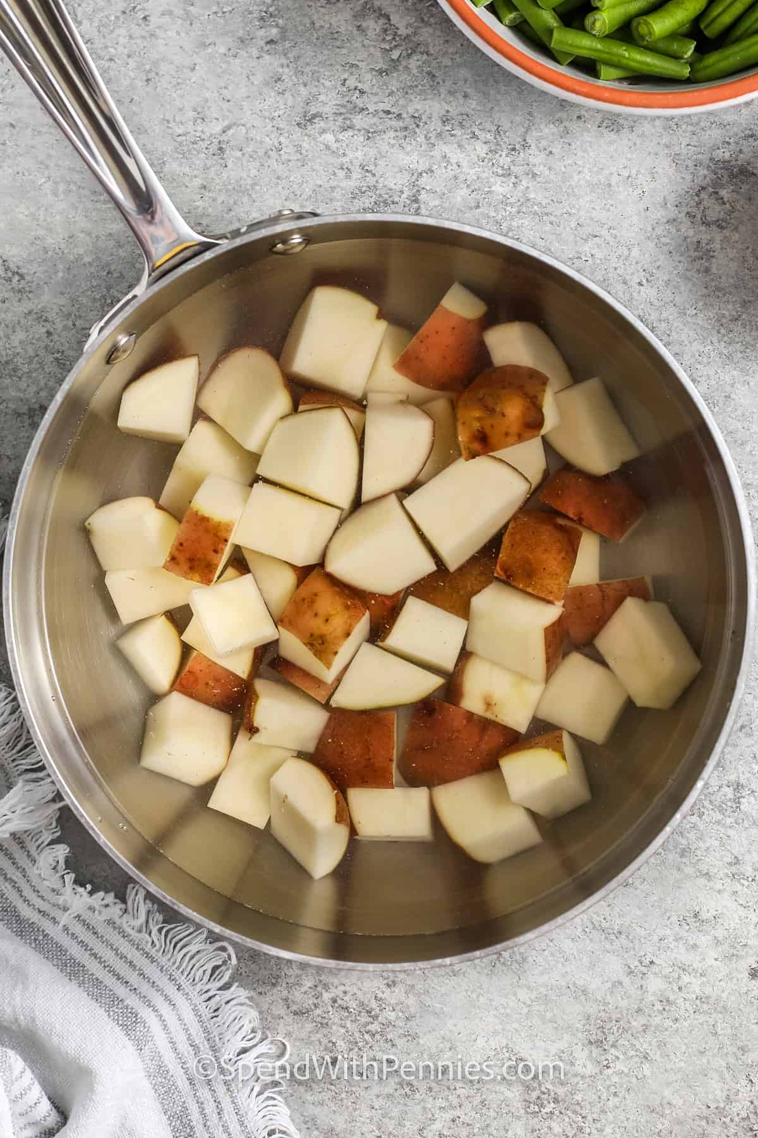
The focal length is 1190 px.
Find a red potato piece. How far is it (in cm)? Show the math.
Pixel: (450, 745)
Edges: (402, 752), (517, 733)
Apparent size = √((517 - 402)² + (752 - 733)²) = 117 px
Physical size ≈ 4.3 cm
Distance = focal length · physical size / apparent size = 1190 · 4.3 / 117 = 43.7 cm
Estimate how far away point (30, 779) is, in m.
0.427
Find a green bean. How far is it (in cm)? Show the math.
Pixel: (618, 54)
Edges: (553, 36), (689, 73)
Apparent size = √((689 - 553)² + (73 - 36)²) = 141 px
Physical size ≈ 4.6 cm
Distance = focal length · physical size / apparent size = 1190 · 4.6 / 141 = 38.8 cm
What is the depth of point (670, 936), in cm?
44.2
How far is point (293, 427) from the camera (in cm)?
42.6
